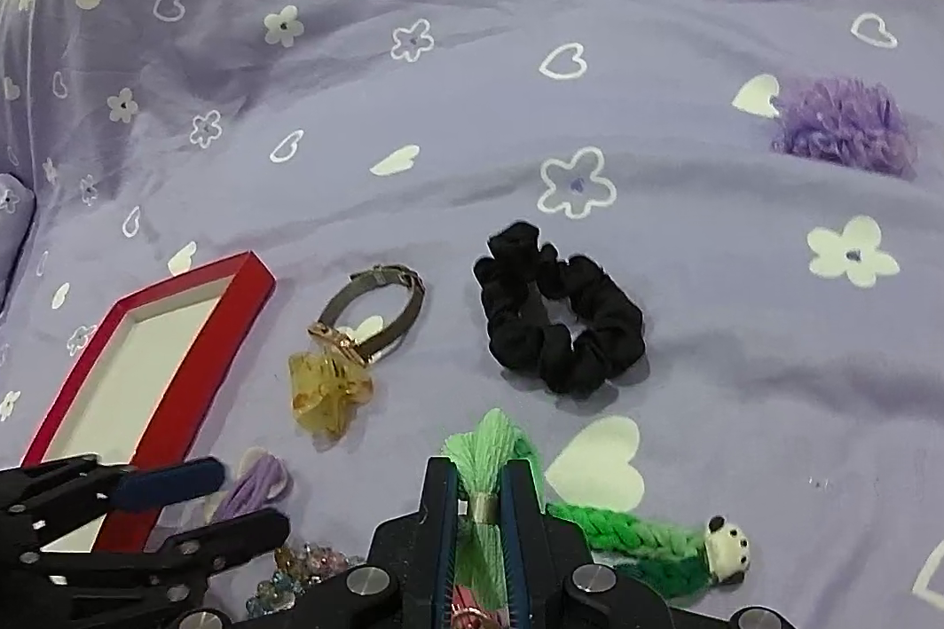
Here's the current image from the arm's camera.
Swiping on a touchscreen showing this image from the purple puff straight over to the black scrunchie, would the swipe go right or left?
Left

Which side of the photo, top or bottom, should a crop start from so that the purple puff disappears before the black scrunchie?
Top

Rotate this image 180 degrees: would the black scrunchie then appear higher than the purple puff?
Yes

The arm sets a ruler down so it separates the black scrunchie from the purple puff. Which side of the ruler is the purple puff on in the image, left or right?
Right

